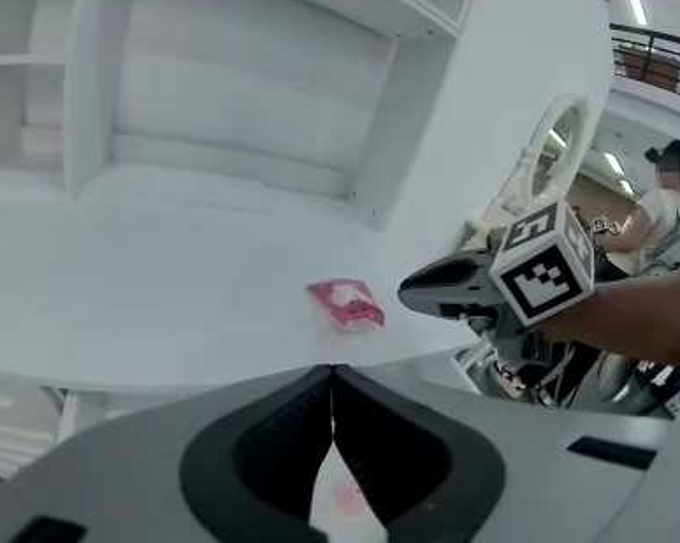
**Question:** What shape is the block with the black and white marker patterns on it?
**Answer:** A cube

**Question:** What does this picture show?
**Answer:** A gripper's black jaws point toward a white desk with a small pink and white packet on it, while a second gripper with a marker cube reaches in from the right.

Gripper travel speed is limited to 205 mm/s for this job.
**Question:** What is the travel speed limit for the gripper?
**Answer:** 205 mm/s

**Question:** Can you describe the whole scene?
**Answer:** A white desk with open, empty shelves at the back fills most of the view, and a small pink and white packet lies on its surface. Dark gripper jaws are at the bottom edge, and another gripper carrying a patterned cube comes in from the right with an arm behind it. Farther right are a white oval-framed mirror, a person and a railing in a brightly lit indoor space.

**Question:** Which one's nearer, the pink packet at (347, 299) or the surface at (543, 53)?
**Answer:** The closer one is the pink packet at (347, 299).

